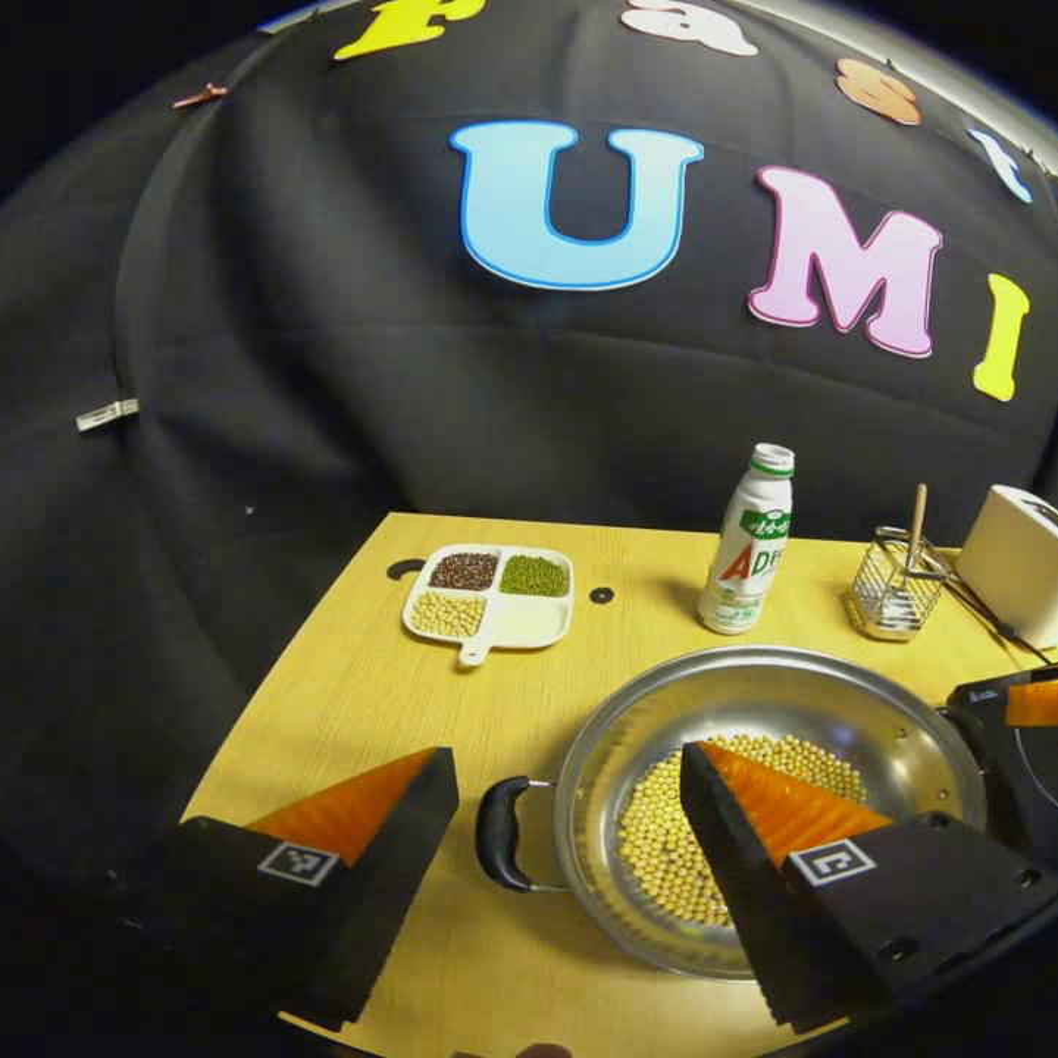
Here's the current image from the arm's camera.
Compared with 300mm, is the small divided dish at 526,619 narrower?
Answer: yep
Horizontal position check: is the pot at 775,692 right or left of the small divided dish at 526,619 in the image?
Answer: right
